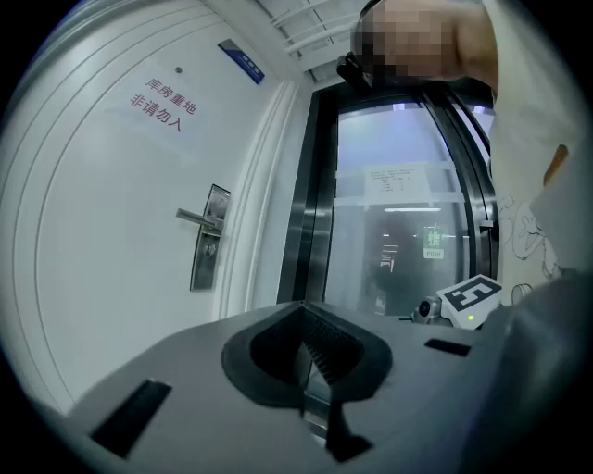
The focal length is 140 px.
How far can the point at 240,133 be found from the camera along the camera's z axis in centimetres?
45.3

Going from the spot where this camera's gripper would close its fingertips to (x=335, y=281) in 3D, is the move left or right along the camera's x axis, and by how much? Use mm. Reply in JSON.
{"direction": "right", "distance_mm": 171}

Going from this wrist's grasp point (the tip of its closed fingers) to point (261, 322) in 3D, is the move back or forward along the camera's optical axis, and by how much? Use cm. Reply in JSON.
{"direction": "back", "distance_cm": 3.3}

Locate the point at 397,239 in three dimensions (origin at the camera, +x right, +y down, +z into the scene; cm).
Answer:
(43.8, 1.6, 54.2)

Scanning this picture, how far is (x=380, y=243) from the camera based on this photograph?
57.6cm

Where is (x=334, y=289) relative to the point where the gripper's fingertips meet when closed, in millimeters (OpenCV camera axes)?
(166, 199, 511)

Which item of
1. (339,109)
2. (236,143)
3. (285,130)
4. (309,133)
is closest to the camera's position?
(236,143)

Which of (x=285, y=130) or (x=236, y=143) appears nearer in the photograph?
(x=236, y=143)

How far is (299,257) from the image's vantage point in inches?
25.11

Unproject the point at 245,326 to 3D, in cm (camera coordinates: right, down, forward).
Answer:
(-3.1, 5.4, 7.1)

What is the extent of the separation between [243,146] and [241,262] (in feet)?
1.445

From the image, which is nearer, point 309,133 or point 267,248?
point 267,248

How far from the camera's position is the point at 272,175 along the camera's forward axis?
1.792 ft

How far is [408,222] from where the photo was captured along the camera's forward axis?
1.737 ft

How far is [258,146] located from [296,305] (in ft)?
1.960

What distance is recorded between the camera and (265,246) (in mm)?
556

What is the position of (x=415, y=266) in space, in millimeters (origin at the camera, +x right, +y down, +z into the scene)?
(496, 129, 480)

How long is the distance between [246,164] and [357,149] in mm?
669

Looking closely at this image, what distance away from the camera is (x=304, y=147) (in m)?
0.783

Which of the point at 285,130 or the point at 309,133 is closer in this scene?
the point at 285,130

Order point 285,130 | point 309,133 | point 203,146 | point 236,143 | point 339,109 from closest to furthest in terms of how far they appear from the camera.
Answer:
point 203,146
point 236,143
point 285,130
point 309,133
point 339,109

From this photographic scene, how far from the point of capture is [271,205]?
584mm

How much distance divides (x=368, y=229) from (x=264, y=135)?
629 mm

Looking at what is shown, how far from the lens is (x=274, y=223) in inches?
23.72

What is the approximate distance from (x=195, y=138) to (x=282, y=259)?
0.581 m

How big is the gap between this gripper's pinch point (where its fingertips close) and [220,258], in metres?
0.395

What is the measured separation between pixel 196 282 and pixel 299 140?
89.9cm
